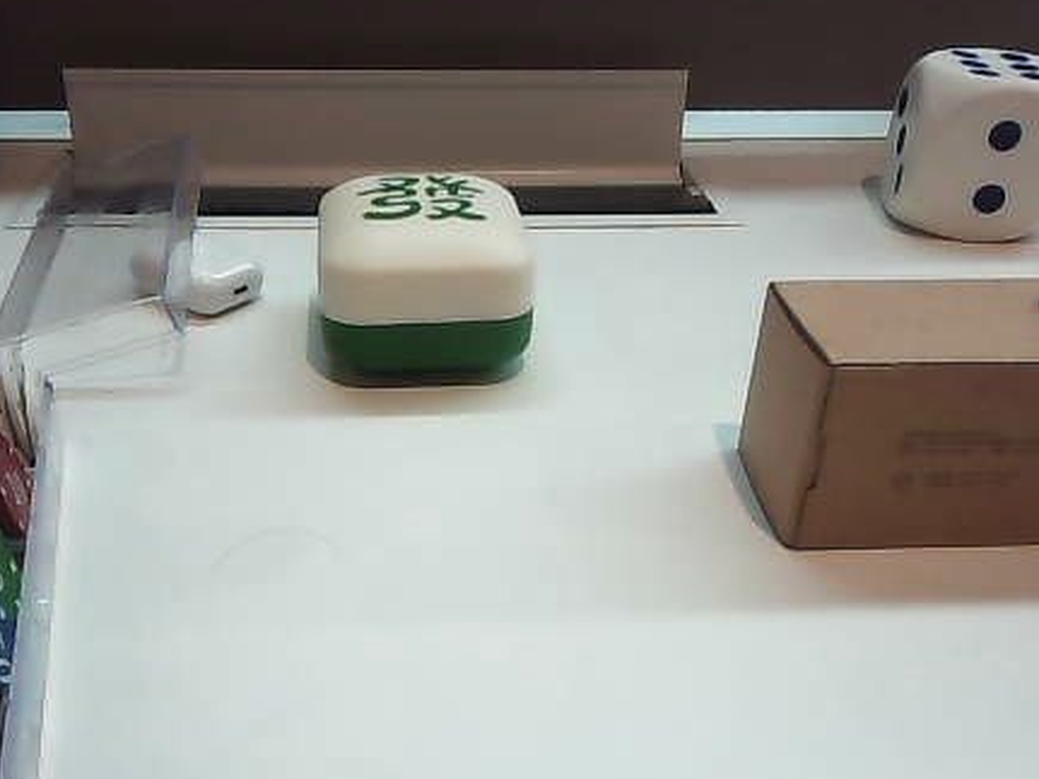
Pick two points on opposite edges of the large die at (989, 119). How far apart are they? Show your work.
True span ≈ 9.9 cm
Edge pixels: (971, 238), (1000, 50)
Span in the image = √((1000 - 971)² + (238 - 50)²) = 190 px
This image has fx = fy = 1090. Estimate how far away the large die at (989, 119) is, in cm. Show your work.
Distance = focal length × true span / span in the image = 1090 × 9.9 / 190 = 56.8 cm
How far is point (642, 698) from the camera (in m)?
0.304
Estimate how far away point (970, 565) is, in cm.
35.6
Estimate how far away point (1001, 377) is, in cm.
33.0
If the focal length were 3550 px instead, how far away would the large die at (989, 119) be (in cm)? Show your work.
Distance = focal length × true span / span in the image = 3550 × 9.9 / 190 = 185.0 cm
